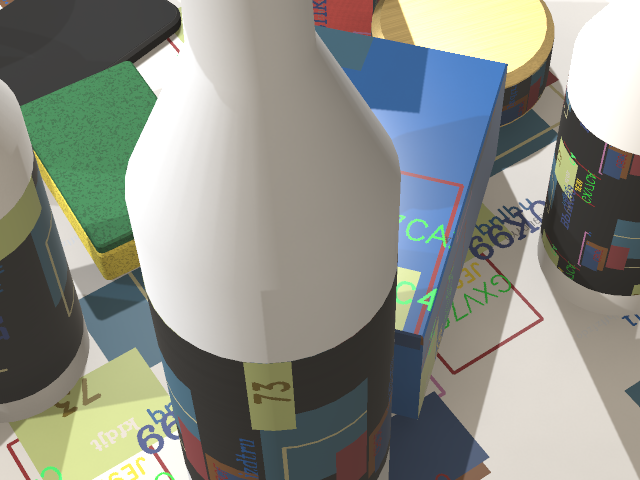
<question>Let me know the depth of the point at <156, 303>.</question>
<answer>14.8 inches</answer>
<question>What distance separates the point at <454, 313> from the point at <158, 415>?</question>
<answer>5.1 inches</answer>
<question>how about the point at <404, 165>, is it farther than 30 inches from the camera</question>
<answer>no</answer>
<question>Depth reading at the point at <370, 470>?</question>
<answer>17.9 inches</answer>
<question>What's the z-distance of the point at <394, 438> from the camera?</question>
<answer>20.6 inches</answer>
